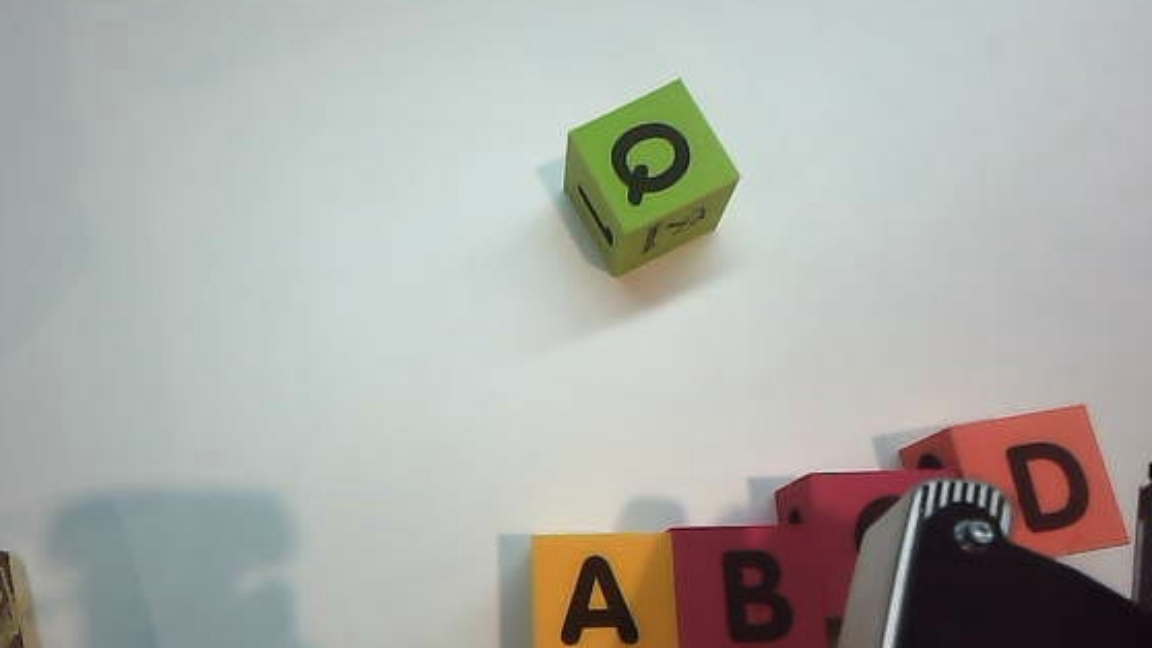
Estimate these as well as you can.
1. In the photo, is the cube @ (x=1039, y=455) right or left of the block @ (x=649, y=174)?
right
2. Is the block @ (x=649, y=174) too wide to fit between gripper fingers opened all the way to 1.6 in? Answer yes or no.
yes
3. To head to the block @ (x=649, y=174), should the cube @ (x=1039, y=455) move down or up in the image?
up
